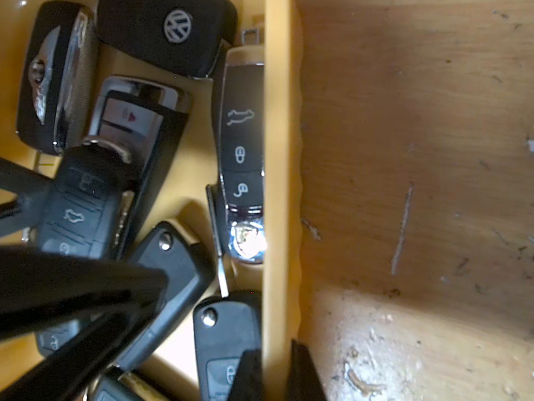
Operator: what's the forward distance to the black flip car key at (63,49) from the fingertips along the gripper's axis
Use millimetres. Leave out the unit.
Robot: 91
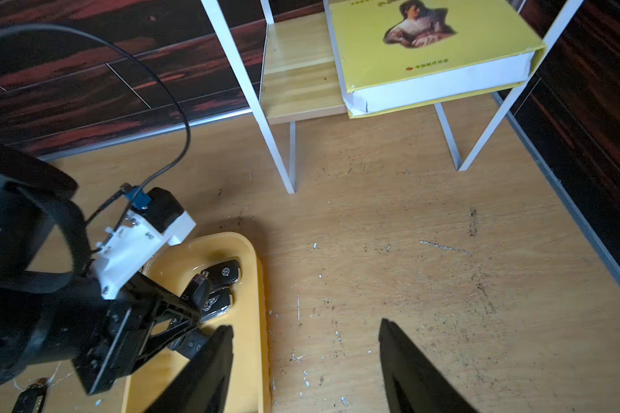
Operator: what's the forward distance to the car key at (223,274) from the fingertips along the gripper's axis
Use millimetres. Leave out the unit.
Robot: 209
